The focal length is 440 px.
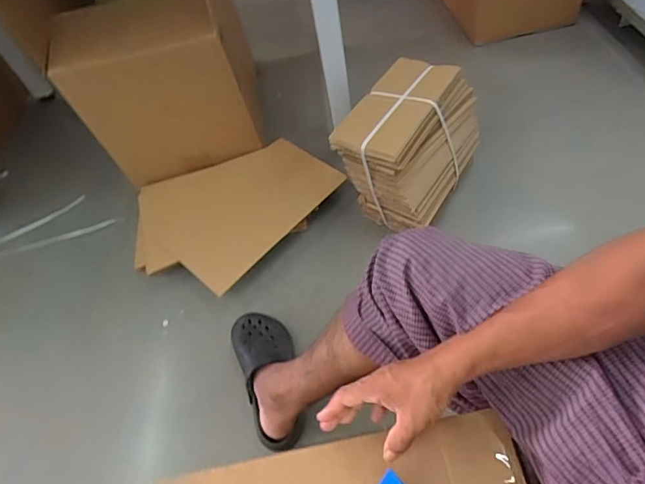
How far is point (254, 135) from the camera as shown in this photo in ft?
3.620

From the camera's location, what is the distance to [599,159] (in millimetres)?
1160

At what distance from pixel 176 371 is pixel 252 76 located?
2.808 ft

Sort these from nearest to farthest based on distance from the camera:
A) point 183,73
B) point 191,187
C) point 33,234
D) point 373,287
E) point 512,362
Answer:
point 512,362
point 373,287
point 183,73
point 191,187
point 33,234

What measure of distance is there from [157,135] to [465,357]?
875 mm

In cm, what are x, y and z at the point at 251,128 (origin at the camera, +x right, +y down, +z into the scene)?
(-16.7, -28.2, 108.6)

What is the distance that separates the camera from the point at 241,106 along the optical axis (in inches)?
40.26

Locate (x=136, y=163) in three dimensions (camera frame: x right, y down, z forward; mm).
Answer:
(-424, -190, 1080)

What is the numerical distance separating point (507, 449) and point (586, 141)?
3.312 feet

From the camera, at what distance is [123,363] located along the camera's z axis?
100.1 centimetres

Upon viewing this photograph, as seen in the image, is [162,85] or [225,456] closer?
[225,456]

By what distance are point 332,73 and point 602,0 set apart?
0.886m

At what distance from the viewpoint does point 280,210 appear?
1.030m

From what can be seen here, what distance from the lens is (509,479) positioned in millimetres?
470

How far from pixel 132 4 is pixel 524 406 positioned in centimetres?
99.4

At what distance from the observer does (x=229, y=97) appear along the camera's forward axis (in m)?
0.998

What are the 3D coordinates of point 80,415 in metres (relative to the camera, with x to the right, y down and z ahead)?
(-0.460, 0.327, 0.982)

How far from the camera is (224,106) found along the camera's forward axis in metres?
1.019

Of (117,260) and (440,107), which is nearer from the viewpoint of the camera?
(440,107)

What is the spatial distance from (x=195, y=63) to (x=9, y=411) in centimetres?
78.1

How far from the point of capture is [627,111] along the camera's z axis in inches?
42.28

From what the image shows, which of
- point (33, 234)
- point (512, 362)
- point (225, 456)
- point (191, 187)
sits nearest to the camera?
point (512, 362)

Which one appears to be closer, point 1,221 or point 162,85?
point 162,85
